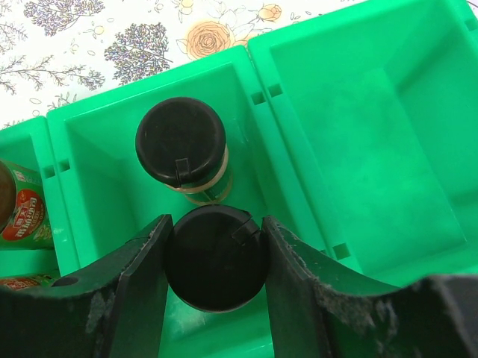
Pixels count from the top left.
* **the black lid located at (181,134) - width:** 0.040 m
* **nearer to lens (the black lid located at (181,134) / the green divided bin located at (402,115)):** The black lid
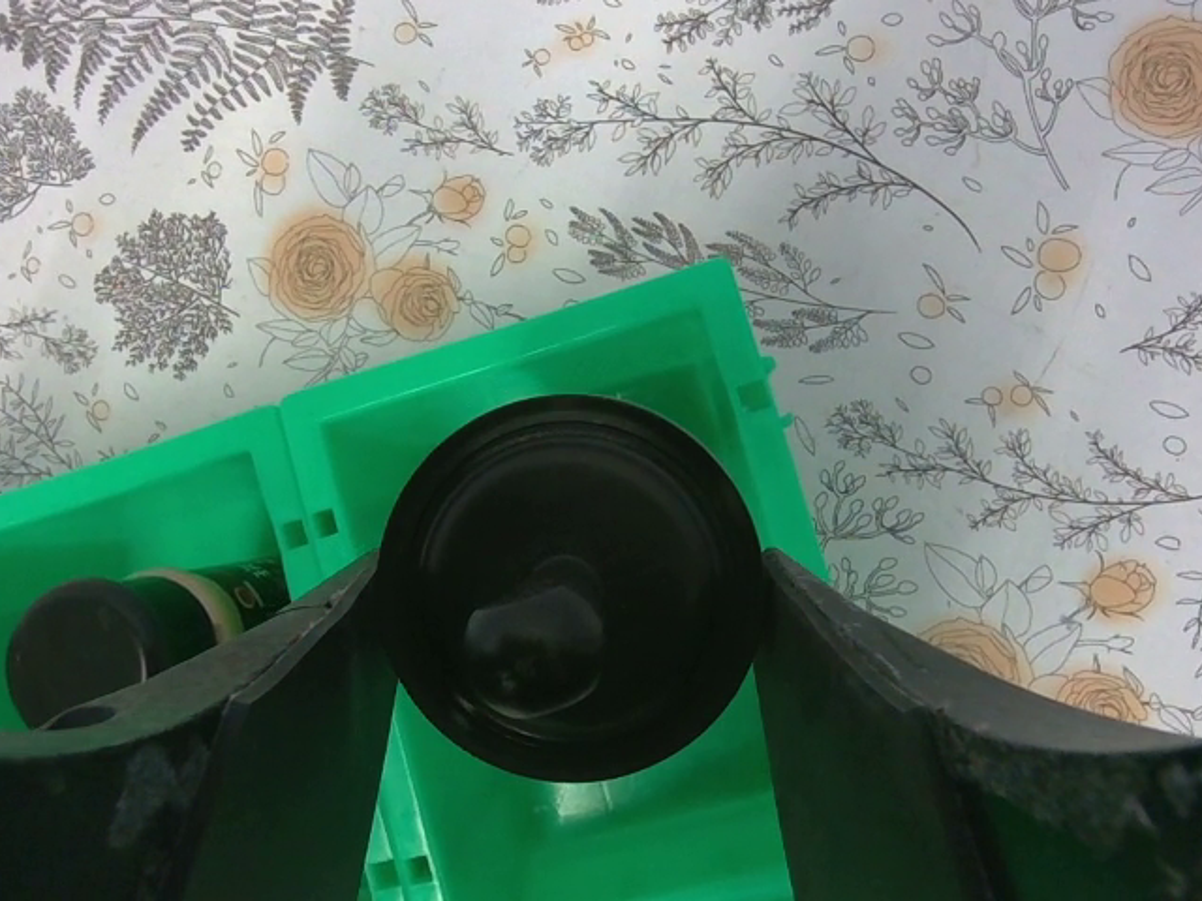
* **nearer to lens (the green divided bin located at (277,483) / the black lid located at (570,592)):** The black lid
